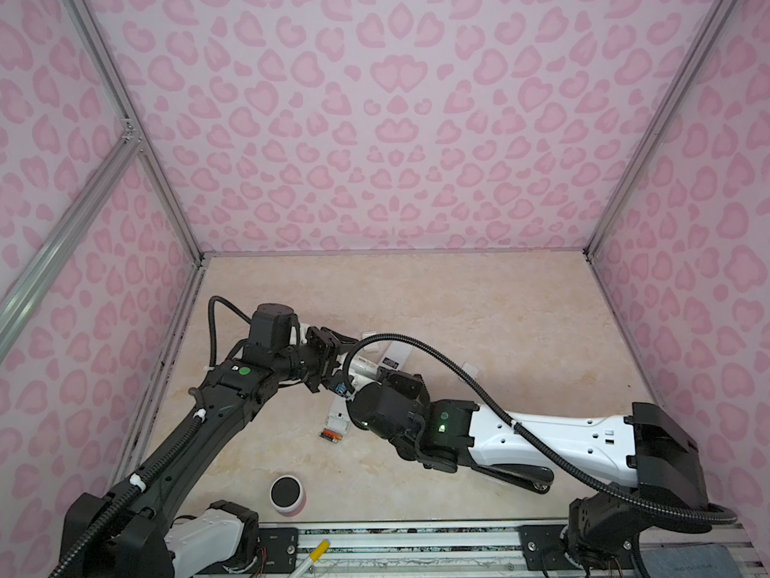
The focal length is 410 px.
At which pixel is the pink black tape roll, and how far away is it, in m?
(287, 494), 0.766 m
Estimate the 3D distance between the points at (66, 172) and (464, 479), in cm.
95.7
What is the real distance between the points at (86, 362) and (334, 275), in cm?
61.1
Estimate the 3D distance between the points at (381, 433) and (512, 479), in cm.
41.6
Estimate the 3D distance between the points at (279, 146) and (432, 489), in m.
0.84
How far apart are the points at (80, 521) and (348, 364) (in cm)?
46.5
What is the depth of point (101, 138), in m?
0.85
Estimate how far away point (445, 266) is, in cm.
120.9
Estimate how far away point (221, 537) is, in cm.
59.8
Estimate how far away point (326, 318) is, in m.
1.07
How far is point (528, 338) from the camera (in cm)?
105.2
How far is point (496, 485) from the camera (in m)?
0.83
